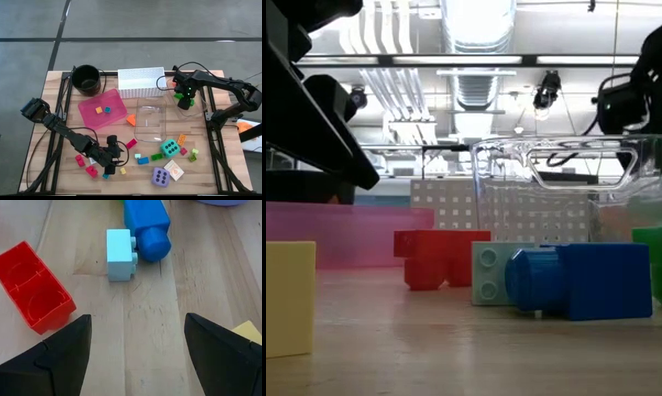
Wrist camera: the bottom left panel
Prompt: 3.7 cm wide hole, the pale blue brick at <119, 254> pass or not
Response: Yes

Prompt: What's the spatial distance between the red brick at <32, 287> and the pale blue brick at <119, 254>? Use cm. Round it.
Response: 7 cm

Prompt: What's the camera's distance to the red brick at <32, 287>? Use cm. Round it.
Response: 15 cm

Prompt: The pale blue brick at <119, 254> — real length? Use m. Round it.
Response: 0.04 m

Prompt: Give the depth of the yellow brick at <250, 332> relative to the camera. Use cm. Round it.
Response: 14 cm

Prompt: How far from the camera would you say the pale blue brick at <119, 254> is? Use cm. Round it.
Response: 17 cm

